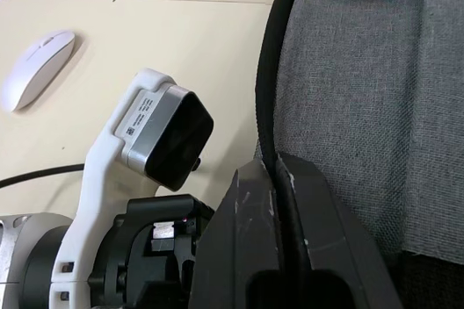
physical length of the mouse near (37, 67) (m) ... 0.113
